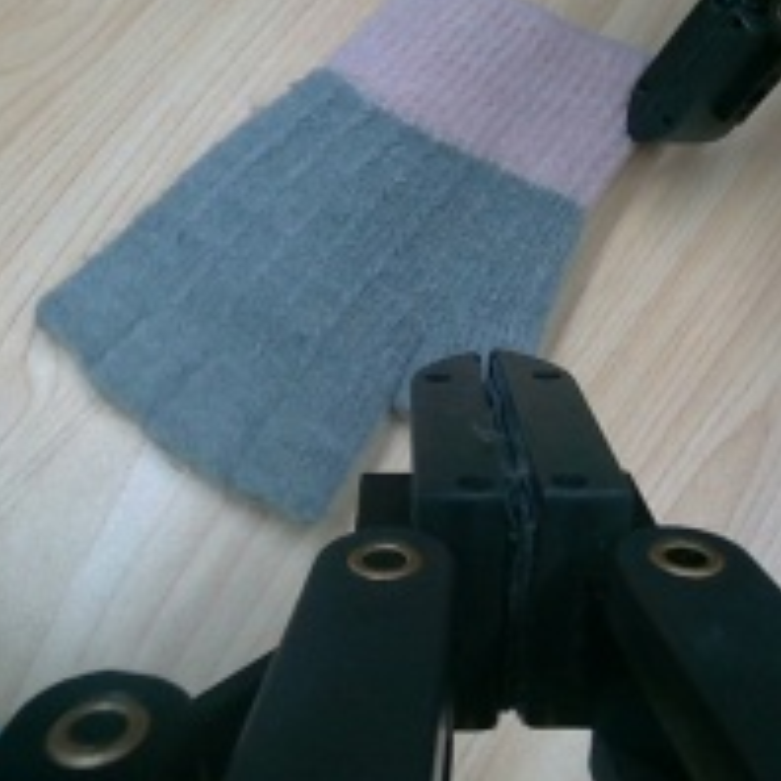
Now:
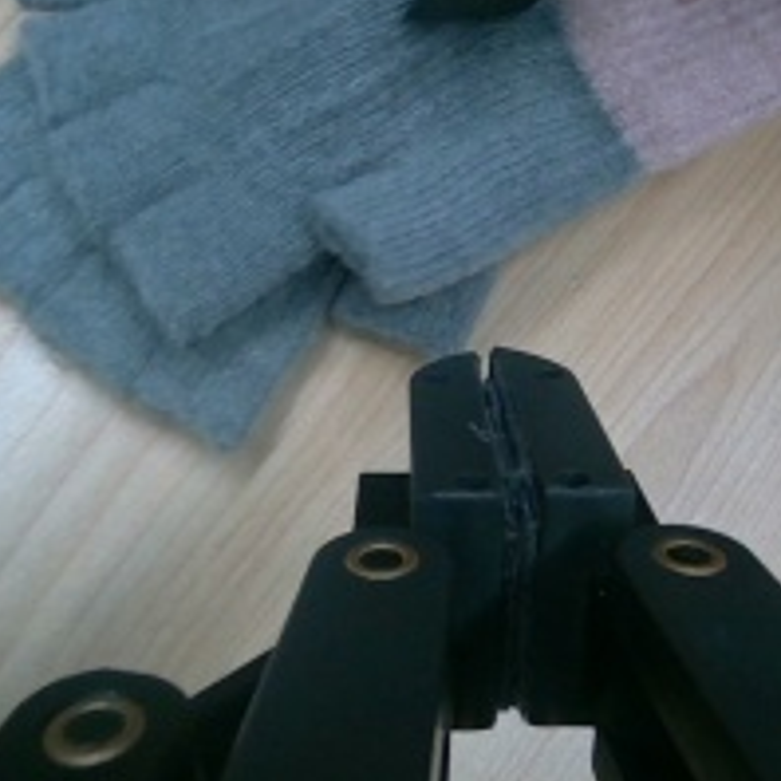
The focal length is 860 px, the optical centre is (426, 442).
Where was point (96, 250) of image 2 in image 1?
[198, 368]
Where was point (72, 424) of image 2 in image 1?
[191, 517]
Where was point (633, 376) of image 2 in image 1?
[674, 436]
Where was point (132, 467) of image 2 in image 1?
[241, 550]
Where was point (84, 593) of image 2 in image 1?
[209, 659]
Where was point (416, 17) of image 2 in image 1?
moved
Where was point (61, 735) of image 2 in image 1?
on the gripper
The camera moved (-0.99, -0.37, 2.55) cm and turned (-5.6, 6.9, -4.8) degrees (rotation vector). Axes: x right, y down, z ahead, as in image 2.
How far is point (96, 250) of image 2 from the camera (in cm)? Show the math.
Match in image 1: (198, 368)
Lens distortion: small
With the camera's turn undone = (198, 368) rotated by (5.6, -6.9, 4.8) degrees = (90, 253)
Shift in x = 90 - 96 = -6 px, too small to triangulate
Depth: about 16.9 cm
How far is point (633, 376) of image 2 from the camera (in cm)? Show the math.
Match in image 1: (674, 436)
Lens distortion: small
With the camera's turn undone = (674, 436) rotated by (5.6, -6.9, 4.8) degrees = (569, 369)
Shift in x = 569 - 633 = -64 px
Pixels from centre = 569 - 426 = 143 px
Depth = (focal length * move right - pixels from centre * move ahead) / shift = (860 * (-0.99) - 143 * 2.55) / (-64) = (-851.4 - 364.65) / (-64) = -1216.05 / (-64) = 19.0 cm
